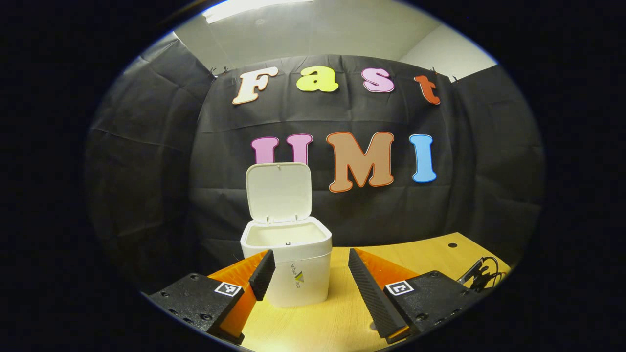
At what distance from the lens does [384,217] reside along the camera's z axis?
0.688 m

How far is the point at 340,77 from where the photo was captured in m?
0.666

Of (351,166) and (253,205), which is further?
(351,166)

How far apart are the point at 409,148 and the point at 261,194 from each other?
68.0cm

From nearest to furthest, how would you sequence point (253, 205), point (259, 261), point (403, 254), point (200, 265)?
point (259, 261) < point (253, 205) < point (403, 254) < point (200, 265)

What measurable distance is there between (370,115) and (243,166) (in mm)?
692

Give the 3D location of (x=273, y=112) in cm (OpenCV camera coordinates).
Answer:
(-20.1, -37.5, 69.7)

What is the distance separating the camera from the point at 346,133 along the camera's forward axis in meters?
0.624

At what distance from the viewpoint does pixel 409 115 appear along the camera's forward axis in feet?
1.994

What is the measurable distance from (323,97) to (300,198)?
0.587 metres

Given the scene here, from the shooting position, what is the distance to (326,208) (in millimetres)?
719

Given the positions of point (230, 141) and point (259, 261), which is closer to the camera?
point (259, 261)

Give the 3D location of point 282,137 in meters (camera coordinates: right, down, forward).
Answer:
(-0.144, -0.214, 0.695)

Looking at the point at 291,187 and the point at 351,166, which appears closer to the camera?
the point at 291,187

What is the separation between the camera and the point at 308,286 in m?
0.279

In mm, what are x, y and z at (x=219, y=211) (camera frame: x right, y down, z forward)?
(-517, 216, 727)

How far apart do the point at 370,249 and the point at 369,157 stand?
1.619 ft

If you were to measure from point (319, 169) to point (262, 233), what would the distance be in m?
0.402

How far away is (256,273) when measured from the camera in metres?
0.091

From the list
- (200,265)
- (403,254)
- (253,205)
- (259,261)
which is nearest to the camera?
(259,261)

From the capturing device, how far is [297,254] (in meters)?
0.262

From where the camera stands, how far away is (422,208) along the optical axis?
63.2 cm

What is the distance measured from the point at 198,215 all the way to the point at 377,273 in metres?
0.980
